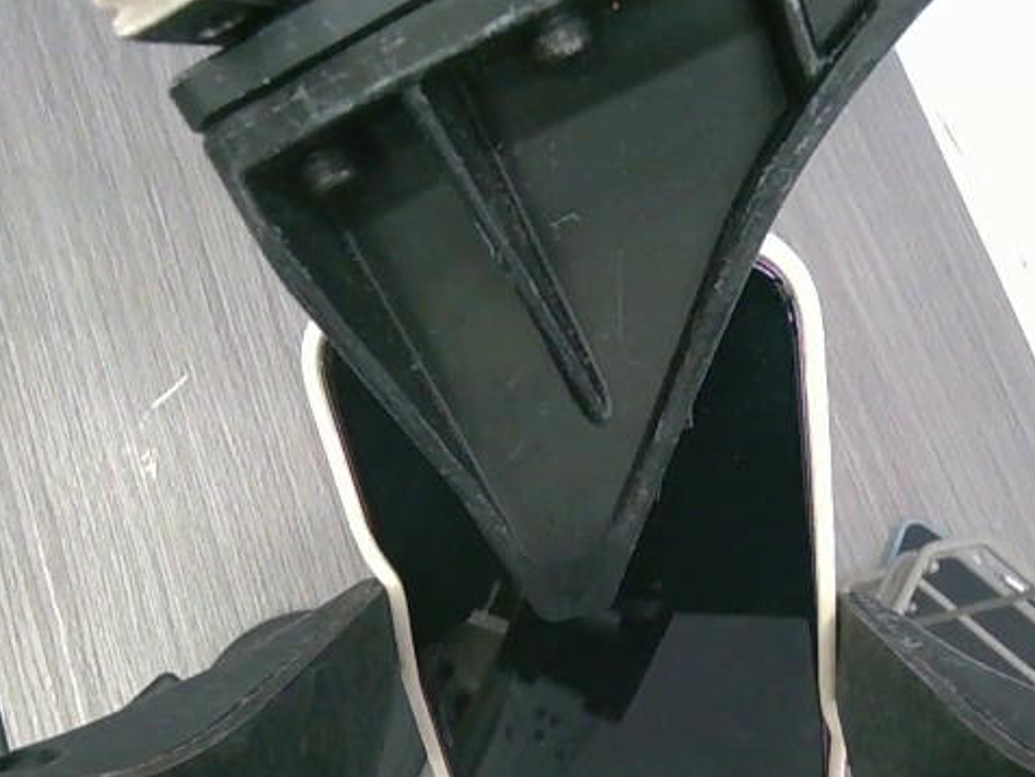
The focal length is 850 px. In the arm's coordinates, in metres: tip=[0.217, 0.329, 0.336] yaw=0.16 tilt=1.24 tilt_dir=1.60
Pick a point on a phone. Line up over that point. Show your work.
Phone: pixel (639, 754)
Going straight down, the gripper lands at: (614, 605)
Error right in the picture ≈ 0.008 m
Error up in the picture ≈ -0.025 m
Picture right, in the arm's axes = (cos(yaw), sin(yaw)) = (cos(0.16), sin(0.16)) = (0.987, 0.159)
Picture up, in the arm's axes = (-sin(yaw), cos(yaw)) = (-0.159, 0.987)
Move = error right · picture right + error up · picture up = 0.008 · (0.987, 0.159) + (-0.025) · (-0.159, 0.987) = (0.012, -0.023) m
Target = tip + move = (0.217, 0.329) + (0.012, -0.023) = (0.229, 0.306) m
Distance to move = √(0.012² + (-0.023)²) = 0.026 m
Lined up before moving (within 0.02 m)? 0.026 ≥ 0.02, so no
